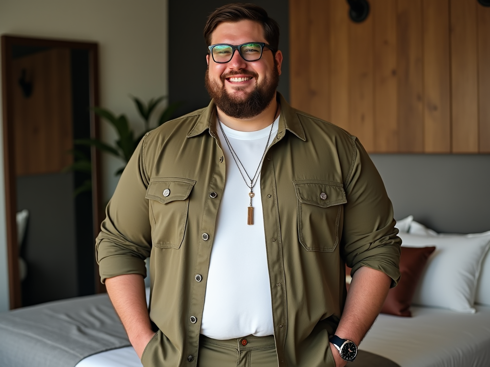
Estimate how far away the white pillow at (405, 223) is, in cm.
359.2
